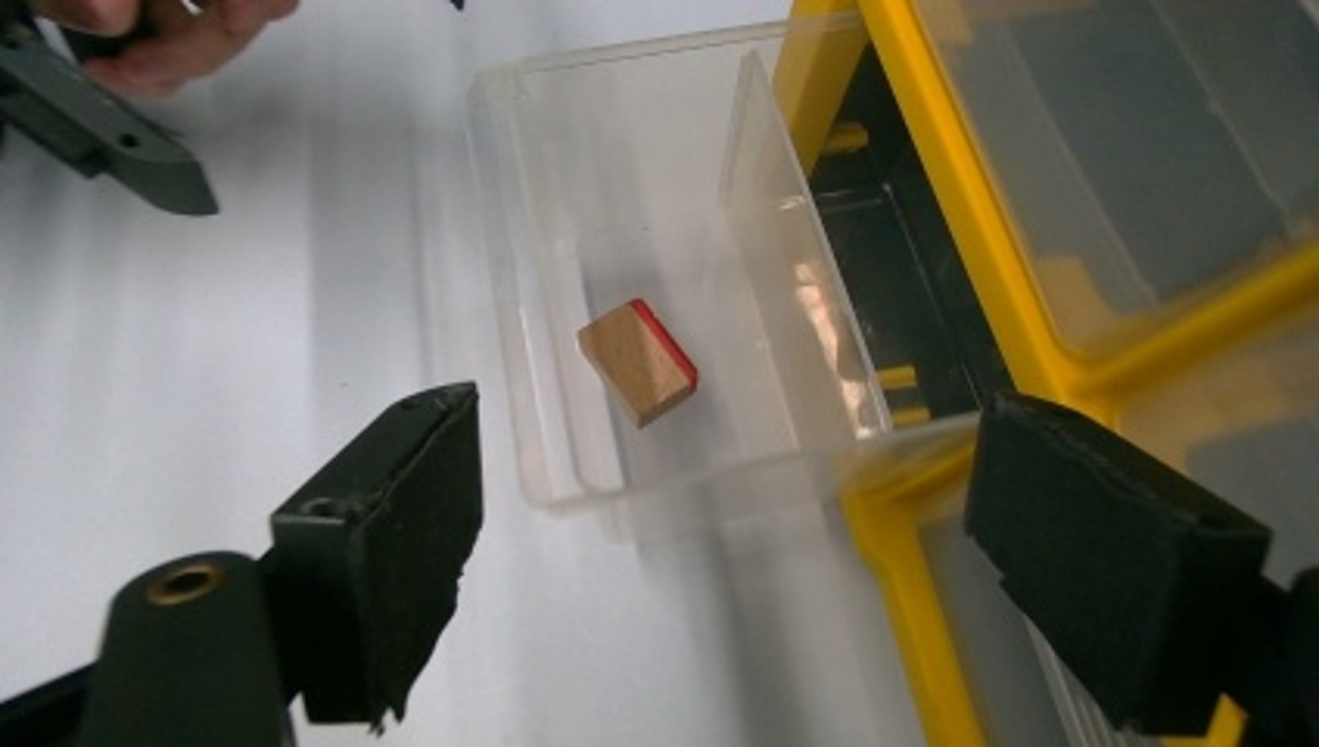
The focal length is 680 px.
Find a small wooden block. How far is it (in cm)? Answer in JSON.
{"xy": [633, 353], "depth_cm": 21.7}
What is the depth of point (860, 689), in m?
0.219
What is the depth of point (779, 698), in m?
0.217
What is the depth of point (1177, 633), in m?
0.064
